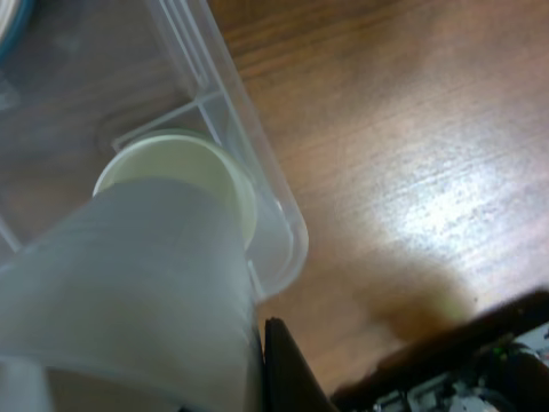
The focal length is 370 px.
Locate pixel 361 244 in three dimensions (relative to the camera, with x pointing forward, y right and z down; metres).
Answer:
(0.336, 0.078, 0.034)

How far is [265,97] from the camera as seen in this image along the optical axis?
28.4 cm

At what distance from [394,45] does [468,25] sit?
0.07 meters

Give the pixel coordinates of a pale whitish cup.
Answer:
(113, 309)

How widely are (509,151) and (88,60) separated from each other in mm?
356

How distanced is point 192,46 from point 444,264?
29.5 cm

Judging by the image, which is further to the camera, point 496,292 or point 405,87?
point 496,292

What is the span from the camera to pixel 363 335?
1.193 feet

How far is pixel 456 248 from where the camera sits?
35.7cm

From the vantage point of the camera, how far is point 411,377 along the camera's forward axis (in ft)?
1.24

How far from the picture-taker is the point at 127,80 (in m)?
0.26

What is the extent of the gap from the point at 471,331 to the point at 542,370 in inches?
2.59

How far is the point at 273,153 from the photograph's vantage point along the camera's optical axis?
29.7 cm

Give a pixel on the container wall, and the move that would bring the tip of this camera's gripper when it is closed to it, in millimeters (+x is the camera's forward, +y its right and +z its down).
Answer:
[239, 127], offset (191, -23, -94)

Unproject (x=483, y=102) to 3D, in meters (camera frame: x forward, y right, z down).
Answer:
(0.321, 0.178, -0.088)

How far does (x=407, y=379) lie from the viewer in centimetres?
37.7

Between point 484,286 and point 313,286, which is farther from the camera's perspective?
point 484,286

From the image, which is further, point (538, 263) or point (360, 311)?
point (538, 263)

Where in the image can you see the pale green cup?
(187, 172)

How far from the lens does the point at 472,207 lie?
13.72 inches
